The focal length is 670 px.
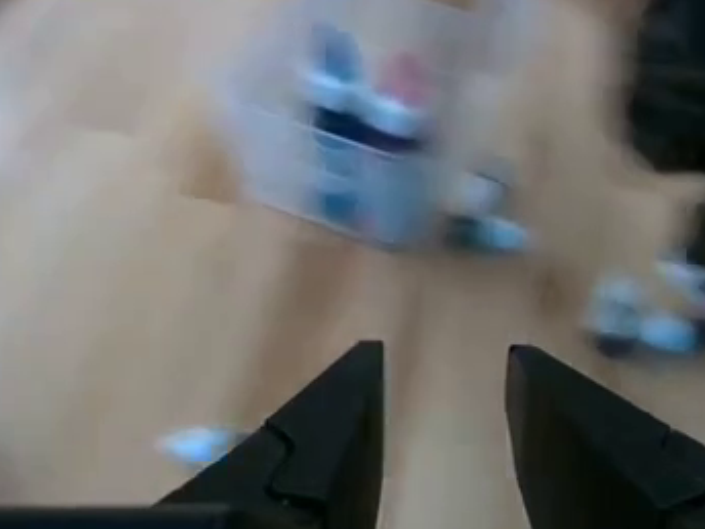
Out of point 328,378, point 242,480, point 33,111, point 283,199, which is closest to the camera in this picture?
point 242,480

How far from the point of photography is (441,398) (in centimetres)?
33.0

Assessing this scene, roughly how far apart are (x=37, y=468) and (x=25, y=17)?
39.4 centimetres

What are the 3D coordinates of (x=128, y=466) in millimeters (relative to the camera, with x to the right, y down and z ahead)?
(-103, 93, 313)

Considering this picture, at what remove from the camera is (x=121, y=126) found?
18.26 inches

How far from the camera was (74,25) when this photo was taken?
0.540 m

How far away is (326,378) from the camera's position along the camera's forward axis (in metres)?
0.090

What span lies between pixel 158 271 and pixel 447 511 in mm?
205

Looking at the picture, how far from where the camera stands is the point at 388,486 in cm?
30.3

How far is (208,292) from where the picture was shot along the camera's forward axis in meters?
0.374

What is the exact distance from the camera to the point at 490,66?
0.505 m

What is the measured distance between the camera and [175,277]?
381 millimetres

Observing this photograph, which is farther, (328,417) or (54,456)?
(54,456)

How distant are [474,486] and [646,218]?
21.0 centimetres

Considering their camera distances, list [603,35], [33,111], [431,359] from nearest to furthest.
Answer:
[431,359] < [33,111] < [603,35]

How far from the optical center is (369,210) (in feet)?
1.203

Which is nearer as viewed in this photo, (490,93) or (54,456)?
(54,456)

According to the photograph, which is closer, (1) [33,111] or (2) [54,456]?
(2) [54,456]

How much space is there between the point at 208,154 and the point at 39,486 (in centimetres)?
22.5

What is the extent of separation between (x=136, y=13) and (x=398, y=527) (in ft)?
1.500

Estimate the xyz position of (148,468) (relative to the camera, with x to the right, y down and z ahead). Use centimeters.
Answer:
(-9.3, 9.4, 31.2)

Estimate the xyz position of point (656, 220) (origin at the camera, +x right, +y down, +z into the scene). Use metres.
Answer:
(0.191, -0.028, 0.403)

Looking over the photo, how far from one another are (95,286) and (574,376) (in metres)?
0.335
